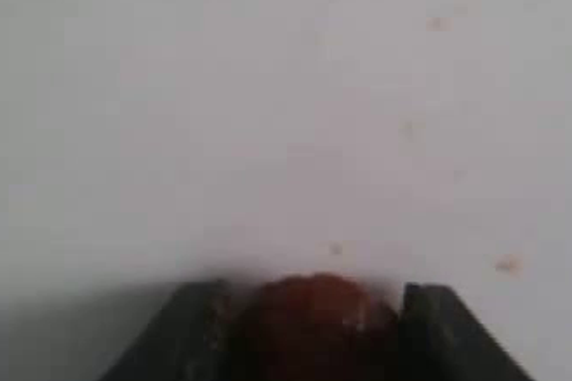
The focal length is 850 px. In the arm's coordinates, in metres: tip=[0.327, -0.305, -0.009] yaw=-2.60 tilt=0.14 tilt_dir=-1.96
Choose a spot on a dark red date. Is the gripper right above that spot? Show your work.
Dark red date: at (310, 360)
Spot straight below the gripper: (323, 346)
Error right in the picture ≈ -0.004 m
Error up in the picture ≈ 0.006 m
Picture right, in the arm's axes = (cos(yaw), sin(yaw)) = (cos(-2.60), sin(-2.60)) = (-0.857, -0.516)
Picture up, in the arm's axes = (-sin(yaw), cos(yaw)) = (0.516, -0.857)
Move = error right × picture right + error up × picture up = -0.004 × (-0.857, -0.516) + 0.006 × (0.516, -0.857) = (0.007, -0.003) m
Target = tip + move = (0.327, -0.305) + (0.007, -0.003) = (0.334, -0.308) m
Length of the move = √(0.007² + (-0.003)²) = 0.008 m
Lined up (within 0.02 m)? 0.008 < 0.02, so yes
